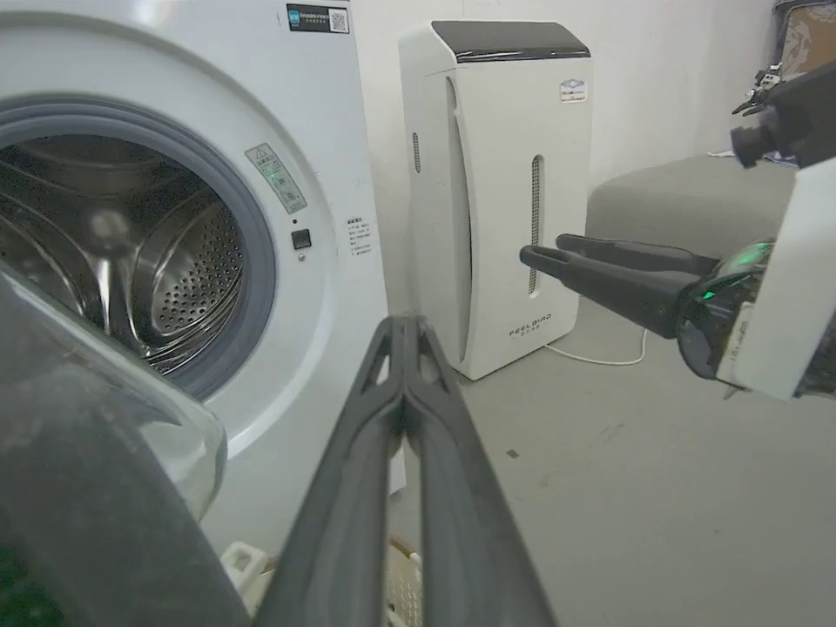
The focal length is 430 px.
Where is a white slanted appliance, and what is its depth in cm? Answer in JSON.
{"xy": [496, 94], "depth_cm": 75.2}
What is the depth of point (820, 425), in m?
0.788
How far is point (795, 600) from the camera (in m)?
0.522
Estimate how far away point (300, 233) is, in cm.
50.3
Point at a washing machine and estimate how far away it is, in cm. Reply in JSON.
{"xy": [132, 129], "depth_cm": 38.3}
